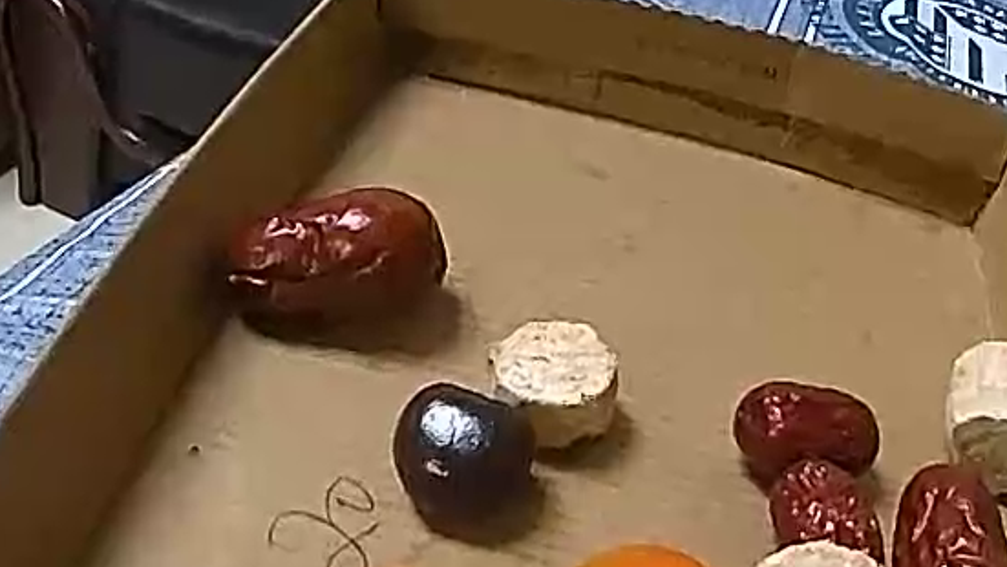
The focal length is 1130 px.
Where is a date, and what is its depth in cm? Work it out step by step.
Pixel: (360, 249)
Opposite edges: (226, 268), (442, 244)
Span in pixels = √((442 − 226)² + (268 − 244)²) = 217 px
Actual span ≈ 4.7 cm
Distance = focal length × actual span / span in pixels = 1130 × 4.7 / 217 = 24.5 cm
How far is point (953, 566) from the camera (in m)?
0.189
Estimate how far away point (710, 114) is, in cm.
31.4
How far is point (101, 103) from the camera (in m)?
1.405
